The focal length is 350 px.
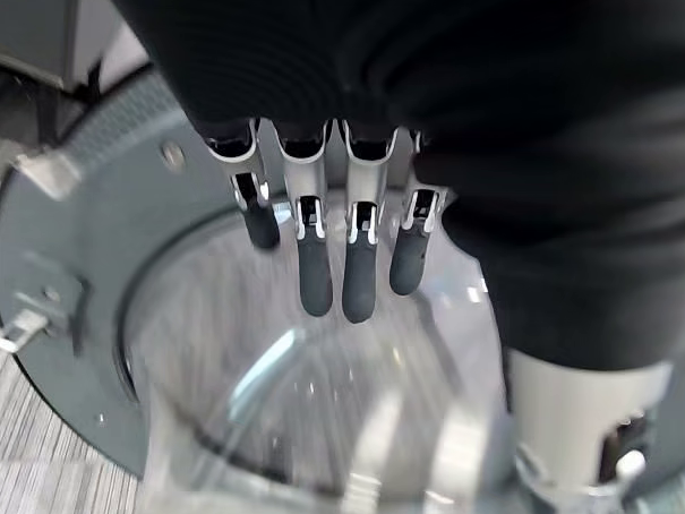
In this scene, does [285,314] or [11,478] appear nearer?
[285,314]

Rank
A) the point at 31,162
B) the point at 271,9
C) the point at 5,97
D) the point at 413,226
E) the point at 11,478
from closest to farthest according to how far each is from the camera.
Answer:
the point at 271,9 → the point at 413,226 → the point at 31,162 → the point at 11,478 → the point at 5,97

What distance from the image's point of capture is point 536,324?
0.067m

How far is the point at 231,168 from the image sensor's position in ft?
0.423

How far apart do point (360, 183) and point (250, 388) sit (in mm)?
174

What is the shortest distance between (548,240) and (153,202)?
0.696 feet

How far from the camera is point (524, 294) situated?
66 millimetres

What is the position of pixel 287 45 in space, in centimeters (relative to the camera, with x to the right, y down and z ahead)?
(-1.0, -3.6, 6.4)

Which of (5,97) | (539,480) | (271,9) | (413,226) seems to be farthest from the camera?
(5,97)

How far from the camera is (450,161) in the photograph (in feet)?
0.209

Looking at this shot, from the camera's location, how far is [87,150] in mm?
195

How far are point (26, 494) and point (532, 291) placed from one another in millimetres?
573

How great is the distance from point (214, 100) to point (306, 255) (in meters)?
0.080

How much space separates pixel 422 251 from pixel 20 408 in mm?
559

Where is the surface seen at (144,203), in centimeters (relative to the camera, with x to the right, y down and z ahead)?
(-11.6, -3.1, 21.1)

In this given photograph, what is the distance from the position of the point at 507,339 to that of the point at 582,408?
0.018 metres

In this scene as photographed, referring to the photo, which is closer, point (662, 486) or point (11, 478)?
point (662, 486)

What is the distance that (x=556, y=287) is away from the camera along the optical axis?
0.199 ft

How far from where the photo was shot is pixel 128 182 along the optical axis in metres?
0.204

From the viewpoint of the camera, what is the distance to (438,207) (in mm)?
135

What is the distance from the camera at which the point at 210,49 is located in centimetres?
6.8

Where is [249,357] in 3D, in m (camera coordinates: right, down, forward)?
(-0.064, 0.070, 0.241)

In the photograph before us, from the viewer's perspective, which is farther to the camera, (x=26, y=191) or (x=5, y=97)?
(x=5, y=97)
